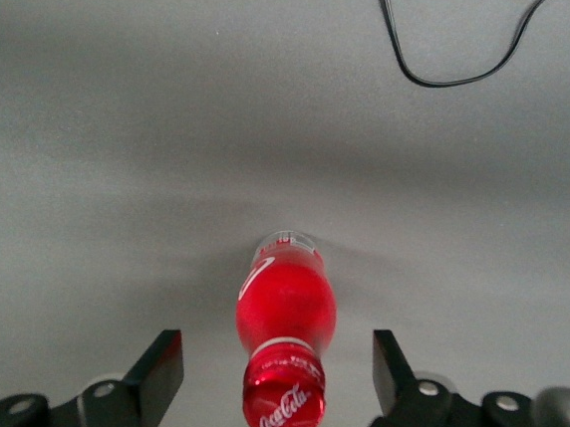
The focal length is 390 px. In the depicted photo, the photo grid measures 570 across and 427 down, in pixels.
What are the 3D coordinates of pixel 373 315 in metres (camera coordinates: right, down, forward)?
(0.070, 0.081, 0.304)

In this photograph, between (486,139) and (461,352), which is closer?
(486,139)

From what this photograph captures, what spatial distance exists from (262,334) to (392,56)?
0.23 m

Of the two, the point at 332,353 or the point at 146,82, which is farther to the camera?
the point at 332,353

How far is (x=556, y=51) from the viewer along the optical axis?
282mm

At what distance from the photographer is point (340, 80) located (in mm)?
283

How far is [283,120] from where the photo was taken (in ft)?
0.94

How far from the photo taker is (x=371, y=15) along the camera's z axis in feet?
0.91

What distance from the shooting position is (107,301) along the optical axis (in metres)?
0.30

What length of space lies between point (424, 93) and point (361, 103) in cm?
4.8

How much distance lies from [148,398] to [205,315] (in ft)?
0.63

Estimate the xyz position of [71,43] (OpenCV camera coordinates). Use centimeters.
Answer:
(-15.4, -12.3, 27.7)

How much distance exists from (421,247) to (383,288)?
0.144 feet

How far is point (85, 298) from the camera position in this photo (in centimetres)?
29.9

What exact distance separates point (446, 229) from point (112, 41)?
0.943 feet

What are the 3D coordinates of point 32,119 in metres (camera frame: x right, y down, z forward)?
(-0.185, -0.069, 0.283)

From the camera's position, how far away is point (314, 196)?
0.29 metres

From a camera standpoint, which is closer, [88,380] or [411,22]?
[411,22]

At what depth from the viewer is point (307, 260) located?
217 millimetres

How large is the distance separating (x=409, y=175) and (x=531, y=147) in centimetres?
9.9

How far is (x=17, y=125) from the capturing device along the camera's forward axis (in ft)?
0.93
